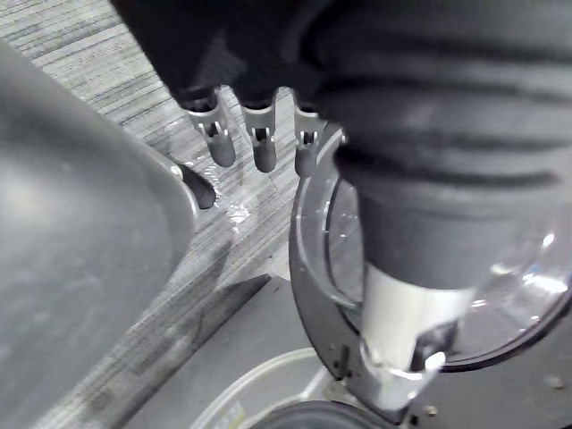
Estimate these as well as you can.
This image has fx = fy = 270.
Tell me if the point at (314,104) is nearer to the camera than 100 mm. yes
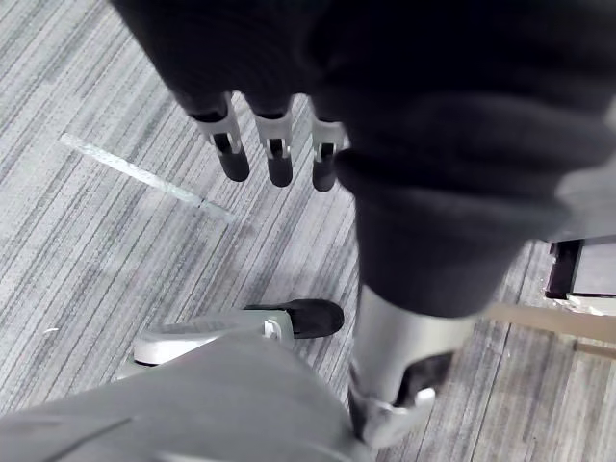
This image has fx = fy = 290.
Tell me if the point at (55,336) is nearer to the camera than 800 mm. yes
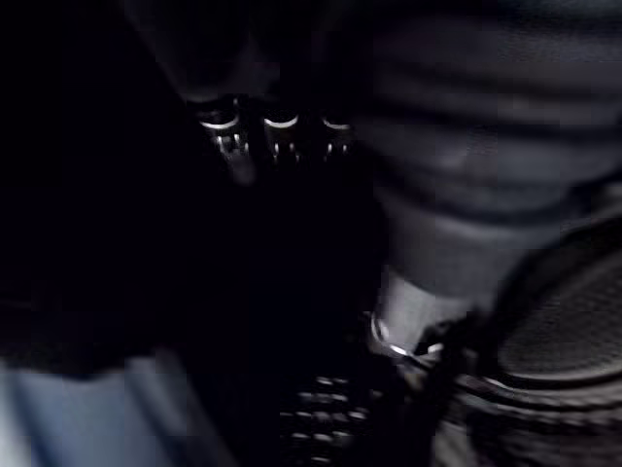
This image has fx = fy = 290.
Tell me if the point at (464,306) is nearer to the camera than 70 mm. no
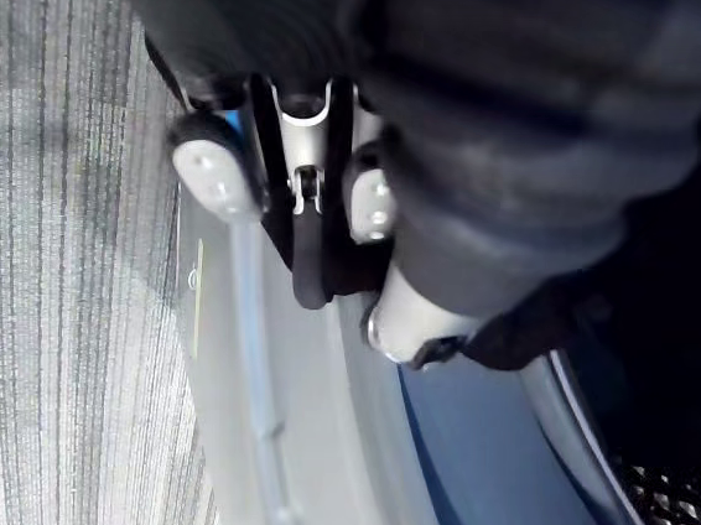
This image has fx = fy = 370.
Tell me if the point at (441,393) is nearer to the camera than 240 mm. yes
